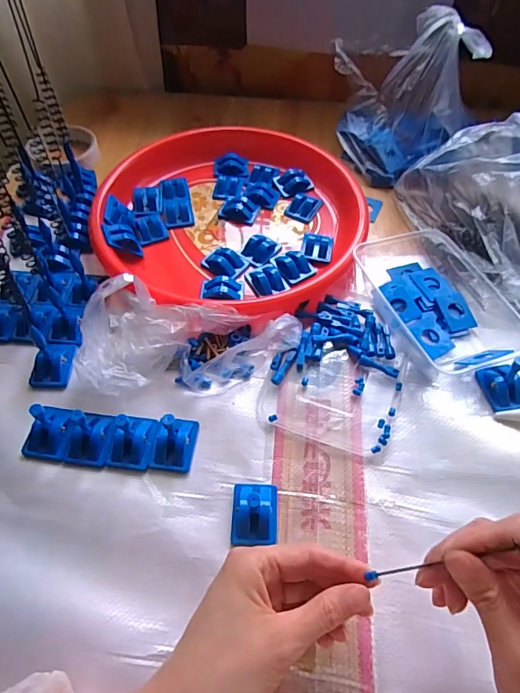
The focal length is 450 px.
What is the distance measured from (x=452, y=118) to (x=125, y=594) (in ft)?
1.958

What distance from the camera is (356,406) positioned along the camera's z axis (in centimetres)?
40.2

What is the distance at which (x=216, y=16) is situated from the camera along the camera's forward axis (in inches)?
25.43

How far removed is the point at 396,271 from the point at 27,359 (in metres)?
0.381

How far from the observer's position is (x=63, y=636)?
0.997 feet

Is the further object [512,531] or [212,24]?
[212,24]

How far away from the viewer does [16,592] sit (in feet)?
1.042

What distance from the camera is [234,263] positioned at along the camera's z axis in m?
0.489

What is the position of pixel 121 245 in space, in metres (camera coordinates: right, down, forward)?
(-0.147, -0.107, 0.483)

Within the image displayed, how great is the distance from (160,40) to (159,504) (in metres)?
0.678

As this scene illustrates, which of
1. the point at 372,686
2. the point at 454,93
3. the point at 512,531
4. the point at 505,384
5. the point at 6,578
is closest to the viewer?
the point at 512,531

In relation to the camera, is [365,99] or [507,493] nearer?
[507,493]

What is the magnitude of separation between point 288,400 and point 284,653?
0.198 metres

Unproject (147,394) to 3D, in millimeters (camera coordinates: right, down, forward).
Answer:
(-102, 43, 413)

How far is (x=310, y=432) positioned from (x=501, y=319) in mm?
228

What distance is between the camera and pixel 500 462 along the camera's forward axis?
37.2 centimetres

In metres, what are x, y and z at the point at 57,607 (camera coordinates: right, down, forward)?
(-0.140, 0.180, 0.315)

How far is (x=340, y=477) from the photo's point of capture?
0.366 metres

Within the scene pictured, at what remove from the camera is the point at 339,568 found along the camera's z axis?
28.4 cm

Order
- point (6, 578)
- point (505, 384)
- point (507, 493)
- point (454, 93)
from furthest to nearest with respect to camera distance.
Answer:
point (454, 93)
point (505, 384)
point (507, 493)
point (6, 578)

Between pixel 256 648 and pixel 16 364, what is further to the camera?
pixel 16 364

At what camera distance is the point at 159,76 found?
718 millimetres

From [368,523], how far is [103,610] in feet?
0.652
